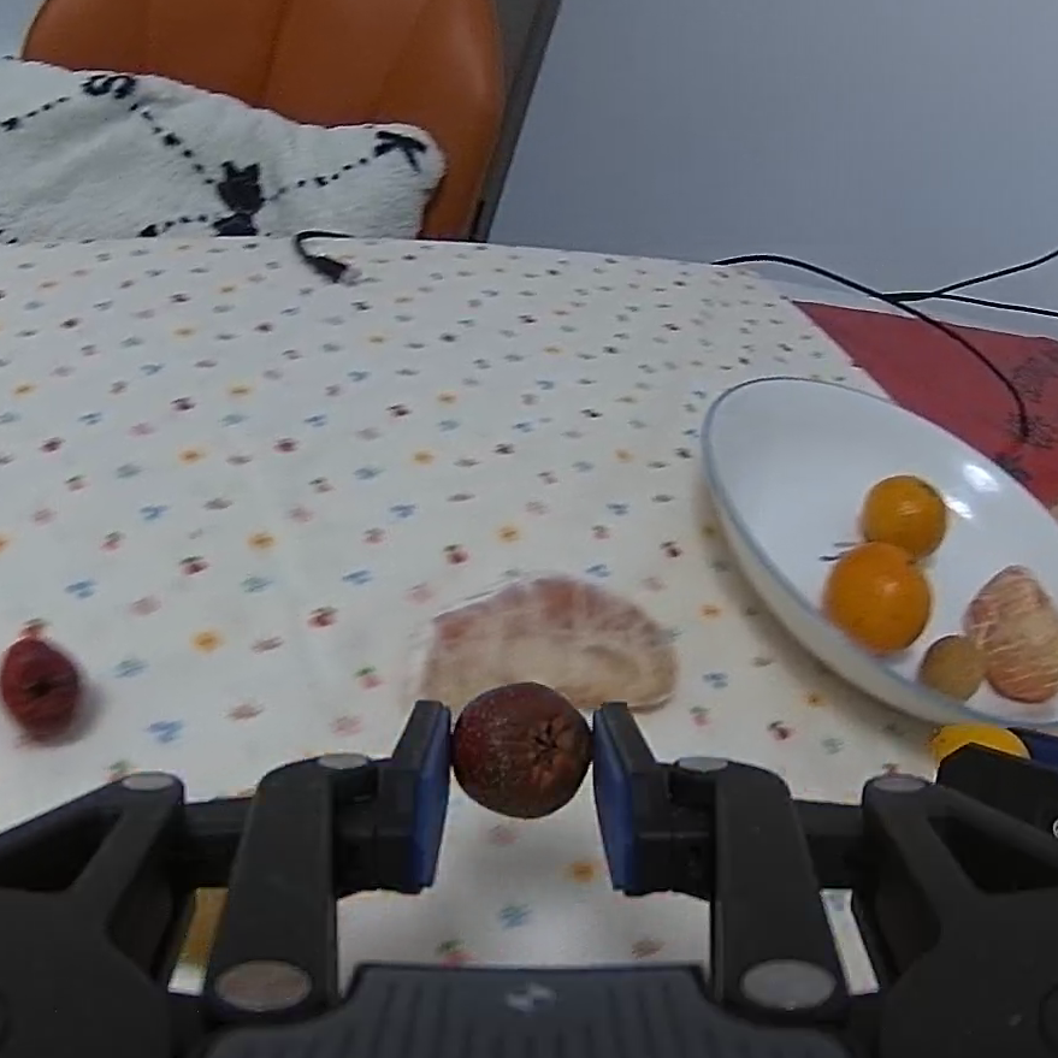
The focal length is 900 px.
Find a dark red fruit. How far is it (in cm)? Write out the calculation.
Location: (519, 752)
Endpoints: (521, 683), (521, 817)
Apparent span = 817 - 683 = 134 px
Real span ≈ 2.3 cm
Distance from the camera = focal length × real span / apparent span = 900 × 2.3 / 134 = 15.4 cm
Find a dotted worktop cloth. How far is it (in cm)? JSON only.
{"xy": [205, 460], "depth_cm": 31.0}
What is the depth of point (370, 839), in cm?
10.2
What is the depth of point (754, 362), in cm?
50.8
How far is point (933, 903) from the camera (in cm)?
6.9
